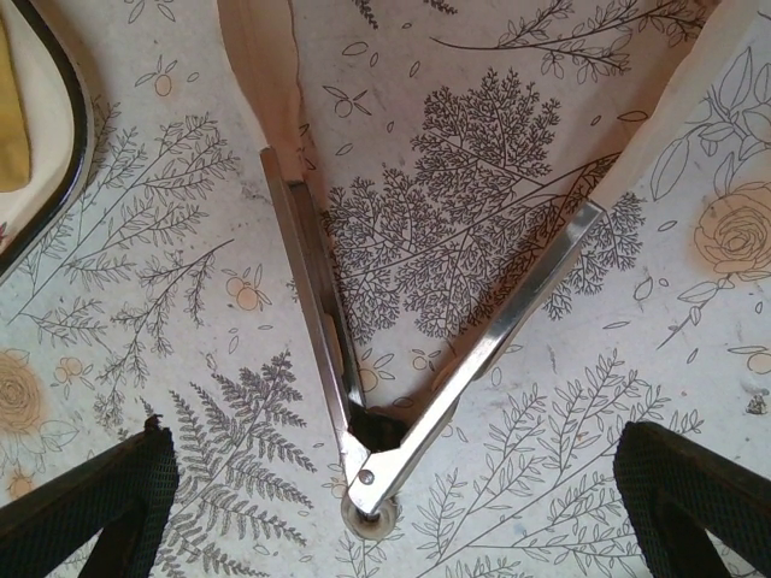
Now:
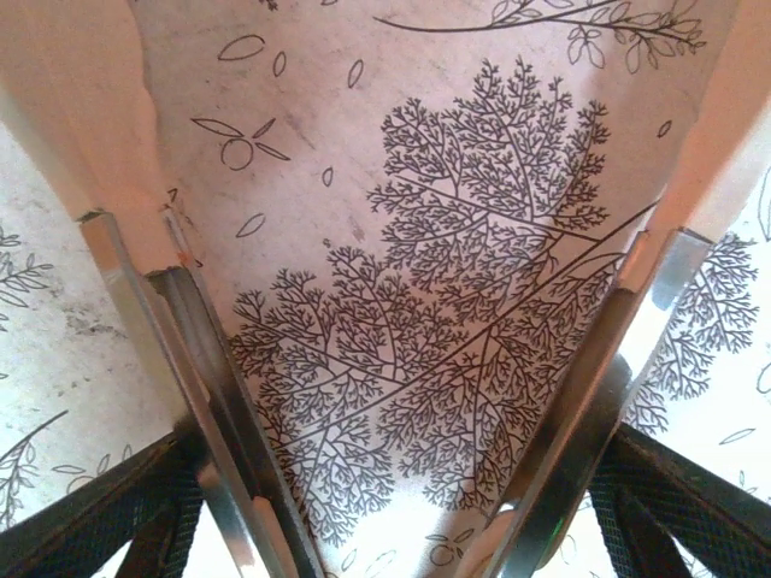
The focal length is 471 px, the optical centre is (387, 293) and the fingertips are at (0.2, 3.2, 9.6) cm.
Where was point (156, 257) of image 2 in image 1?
[292, 173]
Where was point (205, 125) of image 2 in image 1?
[329, 90]
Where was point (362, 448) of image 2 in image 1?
[384, 288]
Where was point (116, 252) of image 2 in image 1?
[274, 169]
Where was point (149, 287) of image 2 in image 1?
[287, 188]
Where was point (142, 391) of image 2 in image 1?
[272, 235]
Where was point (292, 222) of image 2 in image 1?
[366, 150]
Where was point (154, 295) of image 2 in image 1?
[289, 193]
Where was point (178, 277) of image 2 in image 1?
[301, 188]
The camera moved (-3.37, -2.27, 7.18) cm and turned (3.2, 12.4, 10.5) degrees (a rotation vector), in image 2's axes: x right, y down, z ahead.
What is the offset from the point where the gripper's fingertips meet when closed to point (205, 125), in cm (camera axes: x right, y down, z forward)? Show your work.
Same point in image 1: (329, 90)
Lens distortion: small
Without the rotation = (329, 90) rotated by (-3.2, -12.4, -10.5) degrees = (188, 133)
Disparity in x = 188 - 205 = -17 px
Pixels from centre = 188 - 387 = -199 px
Depth = (focal length · move right - pixels from centre · move ahead) / disparity = (471 · (-3.37) - (-199) · 7.18) / (-17) = (-1587.27 - (-1428.82)) / (-17) = -158.45 / (-17) = 9.3 cm
Right of the camera = (x - centre x) · depth / focal length = (205 - 387) · 9.3 / 471 = -3.6 cm
Down from the camera = (y - centre y) · depth / focal length = (125 - 293) · 9.3 / 471 = -3.3 cm
Offset = (right, down, depth) - fingertips = (-3.6, -3.3, 9.3) - (0.2, 3.2, 9.6) = (-3.8, -6.5, -0.3) cm
Between the fingers? no
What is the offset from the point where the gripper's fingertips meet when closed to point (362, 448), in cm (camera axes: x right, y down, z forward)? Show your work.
Same point in image 1: (384, 288)
Lens distortion: small
Without the rotation = (384, 288) rotated by (-3.2, -12.4, -10.5) degrees = (282, 325)
Disparity in y = 325 - 448 = -123 px
Pixels from centre = 325 - 293 = 32 px
Depth = (focal length · move down - pixels from centre · move ahead) / disparity = (471 · (-2.27) - 32 · 7.18) / (-123) = (-1069.17 - 229.76) / (-123) = -1298.93 / (-123) = 10.6 cm
Right of the camera = (x - centre x) · depth / focal length = (362 - 387) · 10.6 / 471 = -0.6 cm
Down from the camera = (y - centre y) · depth / focal length = (448 - 293) · 10.6 / 471 = 3.5 cm
Offset = (right, down, depth) - fingertips = (-0.6, 3.5, 10.6) - (0.2, 3.2, 9.6) = (-0.8, 0.3, 1.0) cm
Between the fingers? maybe
